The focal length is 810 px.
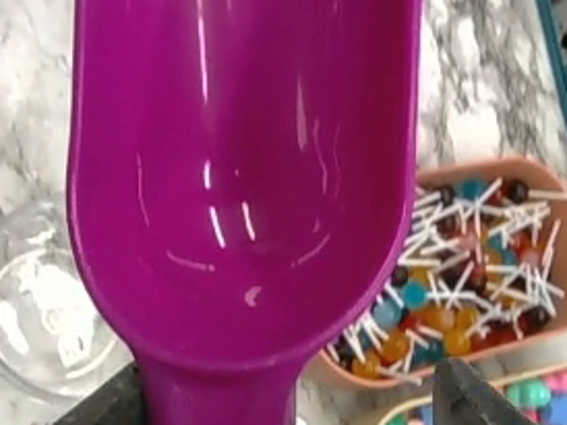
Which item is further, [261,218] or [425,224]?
[425,224]

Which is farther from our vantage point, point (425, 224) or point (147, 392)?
point (425, 224)

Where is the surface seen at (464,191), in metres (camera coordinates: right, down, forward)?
(0.102, -0.011, 0.453)

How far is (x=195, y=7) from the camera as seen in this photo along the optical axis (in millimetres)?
148

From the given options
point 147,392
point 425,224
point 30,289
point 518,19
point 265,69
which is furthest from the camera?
point 518,19

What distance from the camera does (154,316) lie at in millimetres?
129

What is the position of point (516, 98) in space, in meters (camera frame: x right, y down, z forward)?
(0.151, -0.074, 0.524)

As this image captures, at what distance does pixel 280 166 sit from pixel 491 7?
436mm

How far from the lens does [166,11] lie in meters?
0.147

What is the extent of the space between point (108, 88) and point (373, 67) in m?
0.045

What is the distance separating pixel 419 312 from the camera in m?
0.420

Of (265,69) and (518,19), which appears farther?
(518,19)

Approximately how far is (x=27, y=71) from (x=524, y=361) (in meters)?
0.312

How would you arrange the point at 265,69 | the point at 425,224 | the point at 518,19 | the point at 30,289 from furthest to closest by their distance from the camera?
the point at 518,19 > the point at 425,224 > the point at 30,289 > the point at 265,69

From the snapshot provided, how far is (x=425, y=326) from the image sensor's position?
420mm

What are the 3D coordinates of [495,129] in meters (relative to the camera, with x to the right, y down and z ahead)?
(0.134, -0.052, 0.509)

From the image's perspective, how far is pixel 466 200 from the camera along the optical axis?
45.3cm

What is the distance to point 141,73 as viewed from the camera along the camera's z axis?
144 mm

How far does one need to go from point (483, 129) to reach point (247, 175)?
386mm

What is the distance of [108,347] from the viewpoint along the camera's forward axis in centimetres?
37.1

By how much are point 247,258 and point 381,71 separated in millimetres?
39

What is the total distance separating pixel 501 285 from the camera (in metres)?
0.448

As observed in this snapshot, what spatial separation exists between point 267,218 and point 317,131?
1.8 cm
